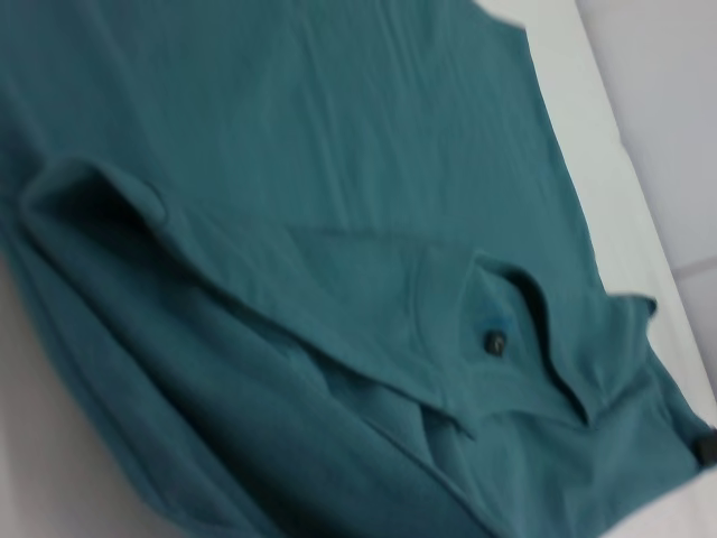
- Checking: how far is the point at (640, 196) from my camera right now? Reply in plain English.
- In camera coordinates, the point at (640, 196) has a depth of 0.867 m.
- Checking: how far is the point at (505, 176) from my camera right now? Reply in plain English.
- In camera coordinates, the point at (505, 176) has a depth of 0.505 m.
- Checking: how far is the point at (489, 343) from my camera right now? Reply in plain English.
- In camera coordinates, the point at (489, 343) has a depth of 0.398 m.
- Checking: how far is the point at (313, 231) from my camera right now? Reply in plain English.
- In camera coordinates, the point at (313, 231) has a depth of 0.302 m.
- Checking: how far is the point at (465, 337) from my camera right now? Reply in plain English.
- In camera coordinates, the point at (465, 337) has a depth of 0.389 m.
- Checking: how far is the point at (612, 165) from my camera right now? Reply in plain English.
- In camera coordinates, the point at (612, 165) has a depth of 0.807 m.
